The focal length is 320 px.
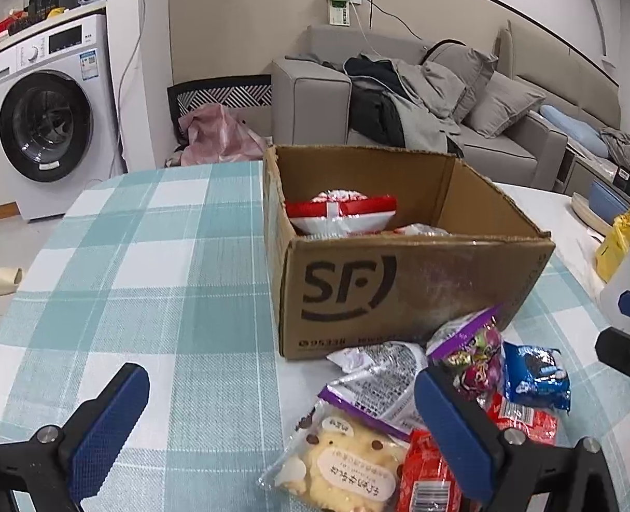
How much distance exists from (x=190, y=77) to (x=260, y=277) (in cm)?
165.1

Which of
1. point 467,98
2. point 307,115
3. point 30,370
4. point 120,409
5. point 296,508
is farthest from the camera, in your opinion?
point 467,98

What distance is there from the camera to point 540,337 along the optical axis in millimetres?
259

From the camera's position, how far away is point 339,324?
7.97 inches

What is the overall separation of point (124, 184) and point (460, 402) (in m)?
0.516

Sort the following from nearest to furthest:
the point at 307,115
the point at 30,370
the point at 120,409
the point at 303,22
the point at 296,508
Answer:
the point at 120,409 → the point at 296,508 → the point at 30,370 → the point at 307,115 → the point at 303,22

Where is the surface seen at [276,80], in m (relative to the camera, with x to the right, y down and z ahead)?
(-0.147, -0.750, 1.205)

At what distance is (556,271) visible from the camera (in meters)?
0.348

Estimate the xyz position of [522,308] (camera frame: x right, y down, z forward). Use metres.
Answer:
(0.226, 0.053, 0.287)

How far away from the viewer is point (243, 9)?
4.166 feet

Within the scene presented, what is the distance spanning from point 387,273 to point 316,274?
40 mm

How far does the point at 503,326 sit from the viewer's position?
0.245 m

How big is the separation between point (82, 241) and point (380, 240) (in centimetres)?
34.9

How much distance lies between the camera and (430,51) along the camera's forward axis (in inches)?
55.08

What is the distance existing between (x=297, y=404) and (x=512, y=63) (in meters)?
2.322

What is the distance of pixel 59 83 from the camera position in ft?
2.558

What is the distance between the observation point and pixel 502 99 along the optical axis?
1241 mm

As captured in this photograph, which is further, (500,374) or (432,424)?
(500,374)

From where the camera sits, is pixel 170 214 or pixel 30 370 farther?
pixel 170 214

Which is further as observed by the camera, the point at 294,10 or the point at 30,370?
the point at 294,10

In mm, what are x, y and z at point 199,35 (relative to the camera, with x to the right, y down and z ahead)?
(-569, -1184, 1309)

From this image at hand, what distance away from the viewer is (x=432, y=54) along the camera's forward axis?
134.9cm

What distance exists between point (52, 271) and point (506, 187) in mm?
1046
